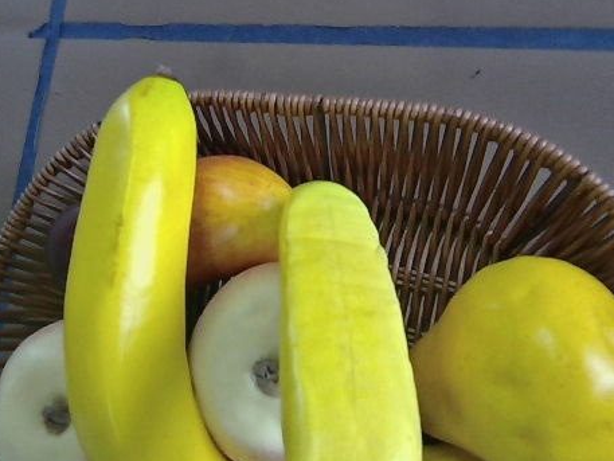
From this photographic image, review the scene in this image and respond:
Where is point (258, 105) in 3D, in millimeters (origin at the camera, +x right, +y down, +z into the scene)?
(-21, -54, 266)

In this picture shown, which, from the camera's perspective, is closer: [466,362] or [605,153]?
[466,362]

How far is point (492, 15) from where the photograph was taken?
287mm

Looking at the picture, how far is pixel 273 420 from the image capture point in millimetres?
217

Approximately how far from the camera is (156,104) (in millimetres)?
235

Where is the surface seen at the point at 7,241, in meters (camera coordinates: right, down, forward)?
(-0.146, 0.005, 0.300)

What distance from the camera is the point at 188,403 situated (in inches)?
8.55

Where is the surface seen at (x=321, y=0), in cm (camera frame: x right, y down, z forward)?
(0.8, -11.7, 31.2)

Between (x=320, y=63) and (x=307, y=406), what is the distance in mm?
220

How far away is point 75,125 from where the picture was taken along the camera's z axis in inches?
13.67

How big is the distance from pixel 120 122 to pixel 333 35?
0.129m

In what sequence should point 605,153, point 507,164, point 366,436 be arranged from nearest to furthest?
point 366,436
point 507,164
point 605,153

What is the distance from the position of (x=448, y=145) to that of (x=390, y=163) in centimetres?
2.8

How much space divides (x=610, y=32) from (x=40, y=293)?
29.7 centimetres

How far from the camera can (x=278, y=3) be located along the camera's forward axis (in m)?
0.319

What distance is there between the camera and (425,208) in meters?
0.278

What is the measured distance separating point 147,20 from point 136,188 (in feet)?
0.535

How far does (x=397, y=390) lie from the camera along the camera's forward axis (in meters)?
0.127

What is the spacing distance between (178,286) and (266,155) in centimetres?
8.9

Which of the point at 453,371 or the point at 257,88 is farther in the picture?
the point at 257,88

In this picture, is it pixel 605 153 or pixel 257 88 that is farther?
pixel 257 88

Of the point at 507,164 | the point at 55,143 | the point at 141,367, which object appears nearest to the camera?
the point at 141,367

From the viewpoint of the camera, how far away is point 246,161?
26.8cm
